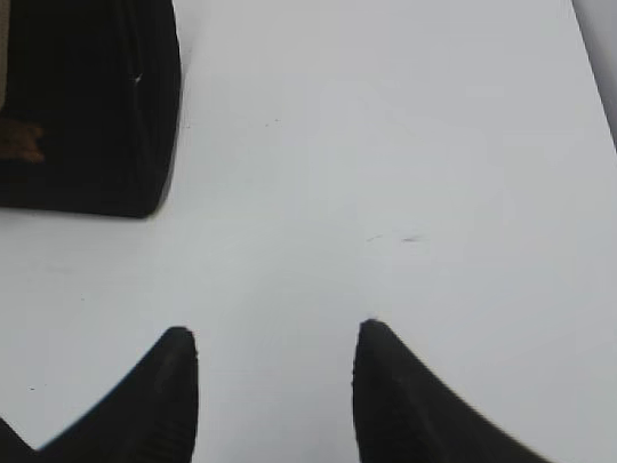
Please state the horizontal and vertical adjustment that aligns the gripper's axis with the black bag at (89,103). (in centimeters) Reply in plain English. Relative to where the gripper currently aims, the black bag at (89,103) lies 10 centimeters left and 2 centimeters up.
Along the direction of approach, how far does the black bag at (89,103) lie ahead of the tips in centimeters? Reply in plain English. Along where the gripper points, the separation between its tips and the black bag at (89,103) is 22 centimeters.
